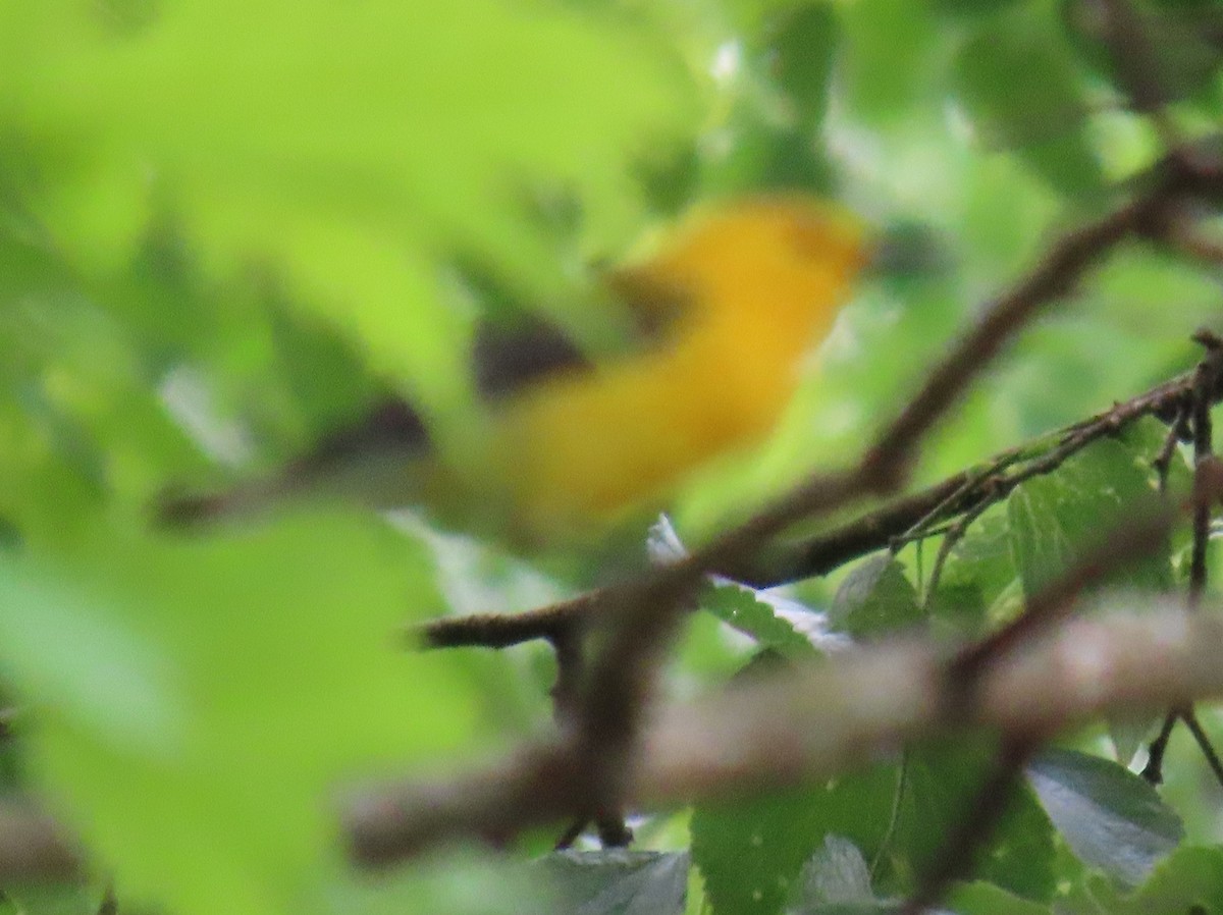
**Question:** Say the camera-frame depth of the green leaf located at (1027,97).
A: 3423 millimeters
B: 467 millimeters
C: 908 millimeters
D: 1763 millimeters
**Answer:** B

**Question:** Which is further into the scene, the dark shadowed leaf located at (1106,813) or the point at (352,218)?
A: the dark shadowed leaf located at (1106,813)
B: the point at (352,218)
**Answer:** A

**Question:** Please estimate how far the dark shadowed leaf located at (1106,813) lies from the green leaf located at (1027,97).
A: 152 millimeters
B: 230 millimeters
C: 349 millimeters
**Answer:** A

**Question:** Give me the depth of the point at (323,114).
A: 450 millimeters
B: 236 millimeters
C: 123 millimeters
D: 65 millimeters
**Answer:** B

